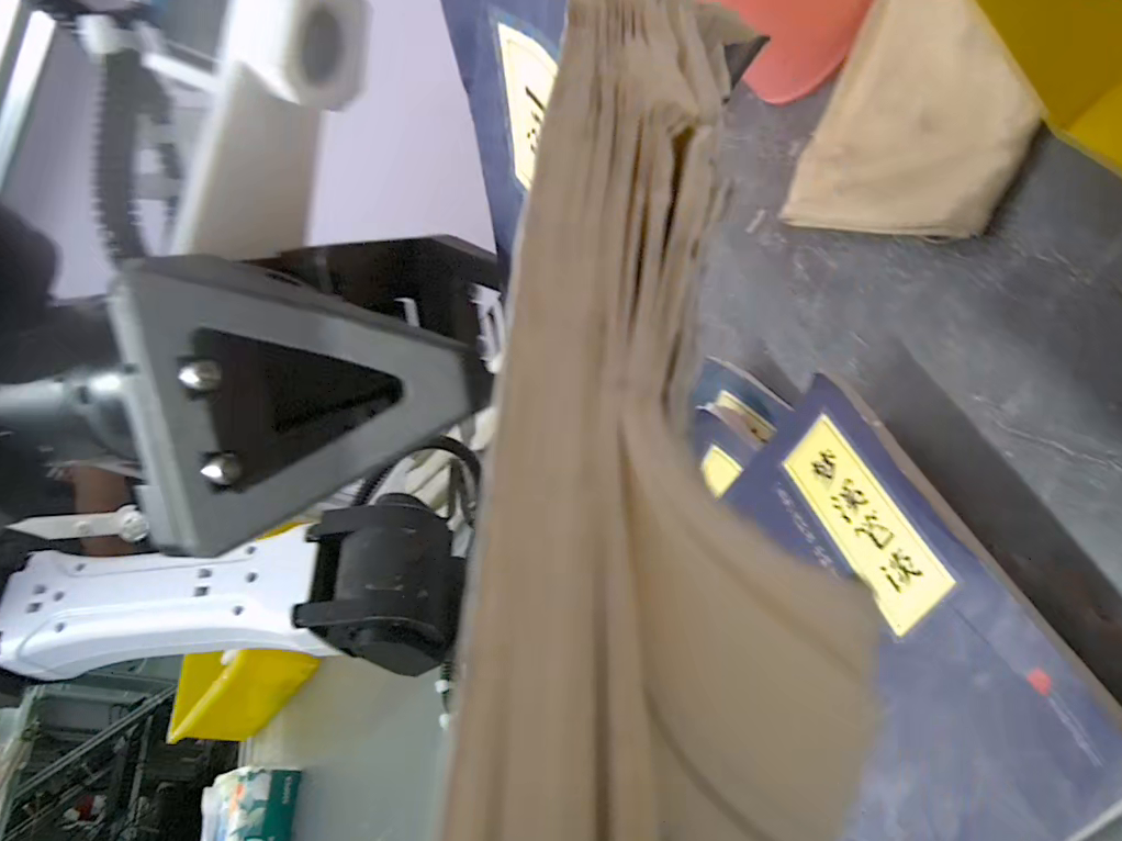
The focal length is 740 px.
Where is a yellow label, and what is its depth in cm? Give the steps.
Location: (875, 538)
Edge pixels: (797, 444), (928, 611)
Apparent size = √((928 - 797)² + (611 - 444)²) = 212 px
Actual size ≈ 8.9 cm
Depth = focal length · actual size / apparent size = 740 · 8.9 / 212 = 31.1 cm
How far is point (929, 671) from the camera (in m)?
0.266
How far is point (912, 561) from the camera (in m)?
0.281
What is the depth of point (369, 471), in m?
0.178
